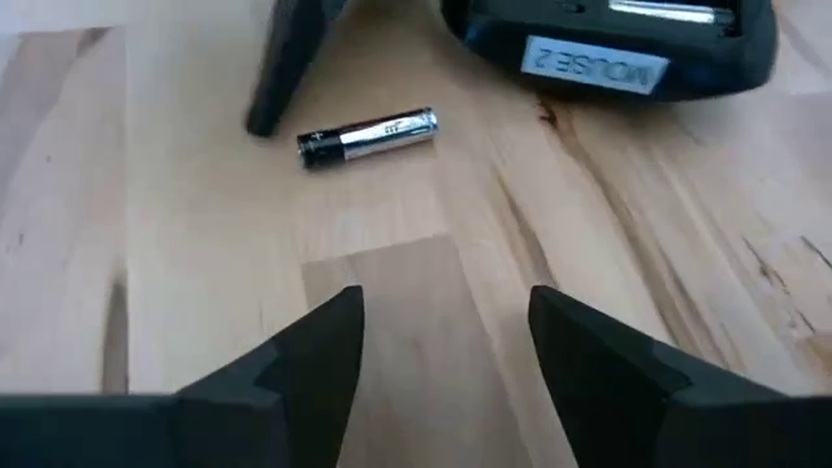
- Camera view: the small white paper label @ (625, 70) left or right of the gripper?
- I'm going with right.
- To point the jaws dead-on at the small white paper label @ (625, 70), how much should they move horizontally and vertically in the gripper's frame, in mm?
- Shift 58 mm right and 58 mm up.
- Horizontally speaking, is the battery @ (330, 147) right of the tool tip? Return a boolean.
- False
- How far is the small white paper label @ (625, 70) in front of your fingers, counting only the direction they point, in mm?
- Something like 52 mm.
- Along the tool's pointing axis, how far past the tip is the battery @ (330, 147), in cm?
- That'd be 3.9 cm.
